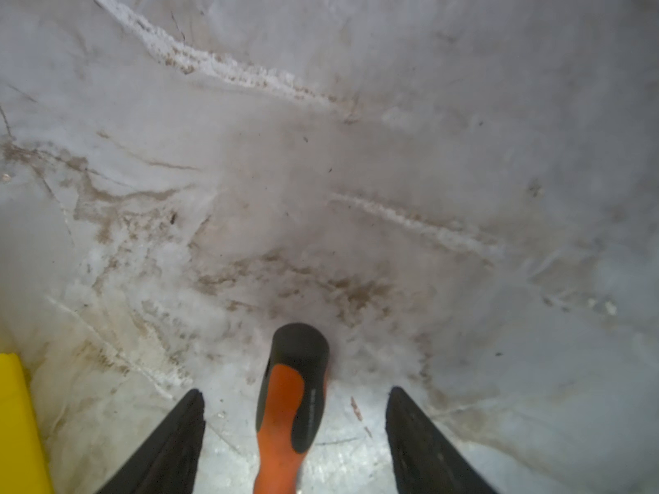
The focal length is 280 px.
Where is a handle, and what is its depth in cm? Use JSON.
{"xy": [291, 397], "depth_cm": 9.6}
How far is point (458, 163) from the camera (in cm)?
10.8
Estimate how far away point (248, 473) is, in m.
0.126
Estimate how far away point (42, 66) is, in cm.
14.9
